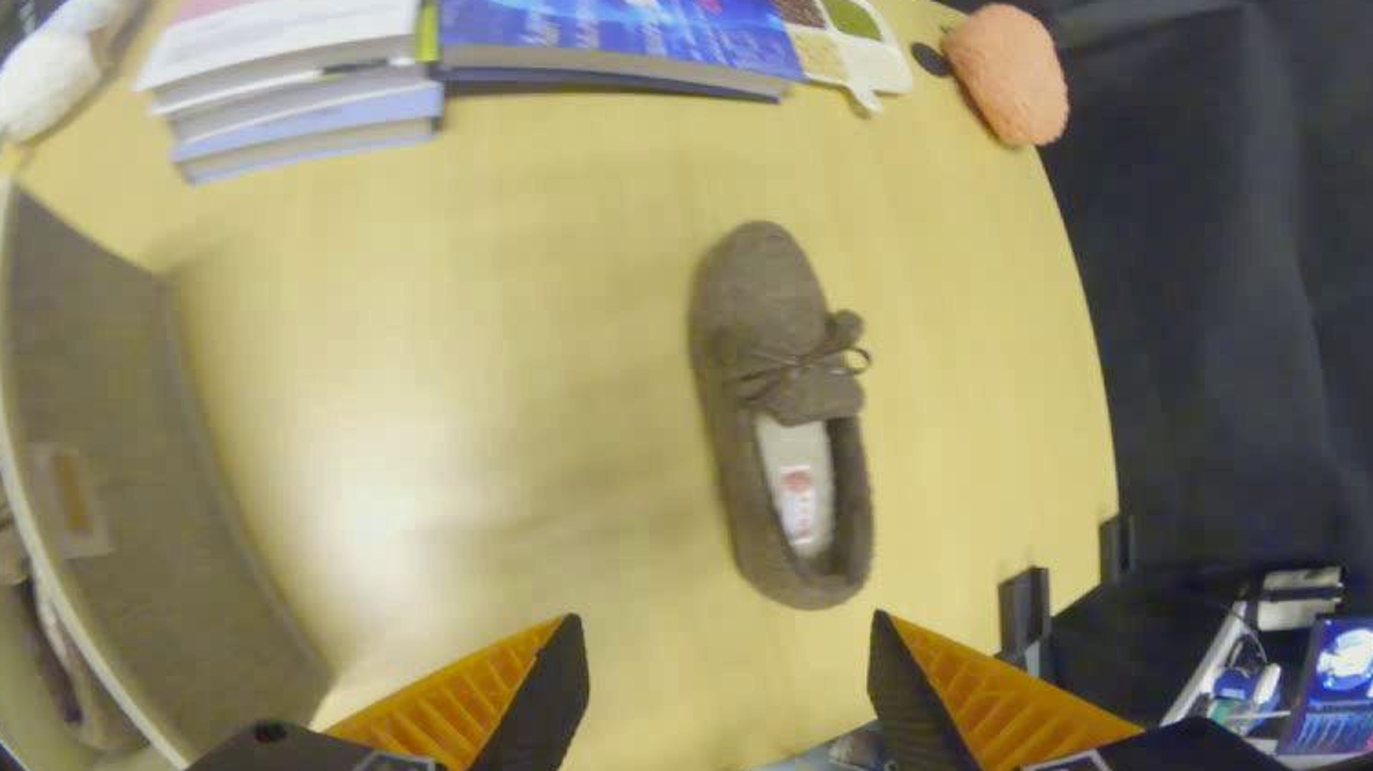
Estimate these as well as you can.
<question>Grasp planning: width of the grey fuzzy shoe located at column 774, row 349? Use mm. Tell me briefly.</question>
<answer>Looks like 80 mm.</answer>
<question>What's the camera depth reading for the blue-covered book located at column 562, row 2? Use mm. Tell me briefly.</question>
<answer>Around 276 mm.</answer>
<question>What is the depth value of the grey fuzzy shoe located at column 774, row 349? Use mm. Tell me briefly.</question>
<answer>About 296 mm.</answer>
